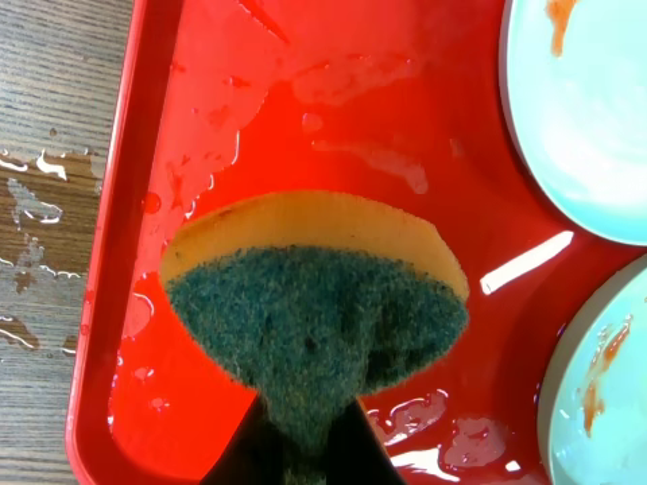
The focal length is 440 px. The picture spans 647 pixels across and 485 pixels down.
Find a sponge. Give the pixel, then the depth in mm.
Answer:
(314,310), 75 mm

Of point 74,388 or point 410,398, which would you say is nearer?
point 74,388

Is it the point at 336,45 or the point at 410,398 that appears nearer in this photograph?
the point at 336,45

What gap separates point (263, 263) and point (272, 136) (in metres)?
0.118

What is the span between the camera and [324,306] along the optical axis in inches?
2.97

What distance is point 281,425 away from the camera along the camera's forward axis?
7.4 cm

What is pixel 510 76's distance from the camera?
7.56 inches

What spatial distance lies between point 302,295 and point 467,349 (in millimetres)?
175

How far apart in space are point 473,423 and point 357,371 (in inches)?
7.43

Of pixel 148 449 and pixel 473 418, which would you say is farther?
pixel 473 418

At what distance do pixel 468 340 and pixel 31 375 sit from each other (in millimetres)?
202

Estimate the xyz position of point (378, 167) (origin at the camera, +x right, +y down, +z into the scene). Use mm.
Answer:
(24, -33, 196)

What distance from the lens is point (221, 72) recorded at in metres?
0.173

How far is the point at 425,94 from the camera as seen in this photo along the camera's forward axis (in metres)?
0.194

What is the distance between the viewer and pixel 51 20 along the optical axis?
15.8cm

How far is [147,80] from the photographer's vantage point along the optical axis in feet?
0.531

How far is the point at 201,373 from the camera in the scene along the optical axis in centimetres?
19.5

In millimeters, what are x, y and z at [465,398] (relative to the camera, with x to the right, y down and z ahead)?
(74, 82, 231)
